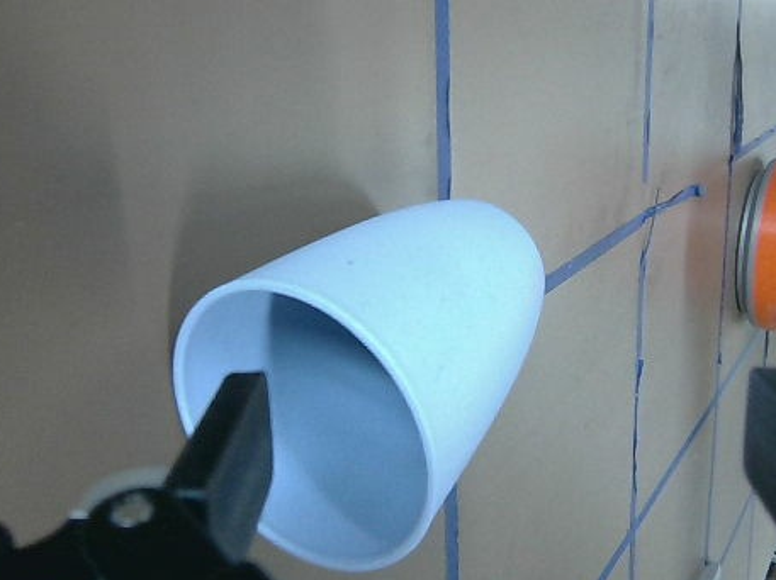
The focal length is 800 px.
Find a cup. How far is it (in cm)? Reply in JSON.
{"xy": [389, 333], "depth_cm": 17.9}
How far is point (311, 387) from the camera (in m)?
0.24
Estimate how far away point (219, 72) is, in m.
0.22
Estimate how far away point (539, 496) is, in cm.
43.3
